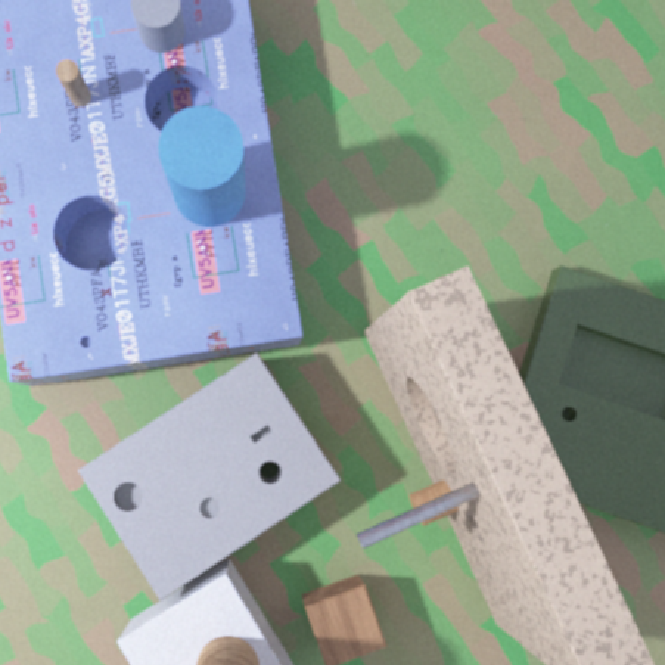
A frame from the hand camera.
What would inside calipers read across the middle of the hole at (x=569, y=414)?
0.8 centimeters

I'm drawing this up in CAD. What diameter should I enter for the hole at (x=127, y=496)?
1.5 centimeters

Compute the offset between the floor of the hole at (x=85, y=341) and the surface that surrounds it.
0.4 centimeters

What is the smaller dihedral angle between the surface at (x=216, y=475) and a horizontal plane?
0 deg

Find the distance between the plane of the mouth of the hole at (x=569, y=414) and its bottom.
1.1 centimeters

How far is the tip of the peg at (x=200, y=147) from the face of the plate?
6.9 centimeters

